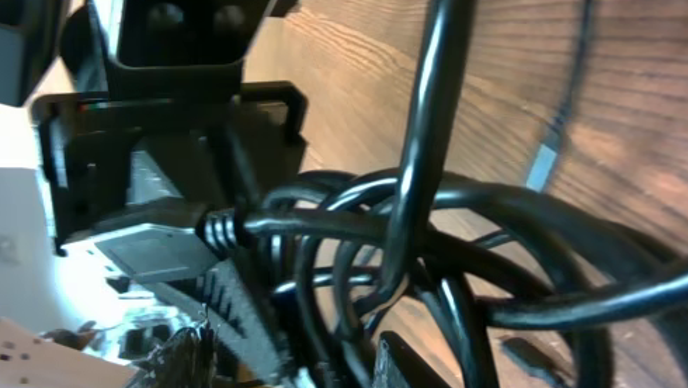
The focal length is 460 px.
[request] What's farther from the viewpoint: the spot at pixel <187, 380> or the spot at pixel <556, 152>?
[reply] spot at pixel <556, 152>
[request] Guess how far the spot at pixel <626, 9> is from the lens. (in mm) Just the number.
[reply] 196
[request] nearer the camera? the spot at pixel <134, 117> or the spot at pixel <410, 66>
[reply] spot at pixel <134, 117>
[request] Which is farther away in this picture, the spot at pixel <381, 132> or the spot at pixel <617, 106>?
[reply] spot at pixel <381, 132>
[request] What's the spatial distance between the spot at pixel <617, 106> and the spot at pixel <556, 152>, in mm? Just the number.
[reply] 35
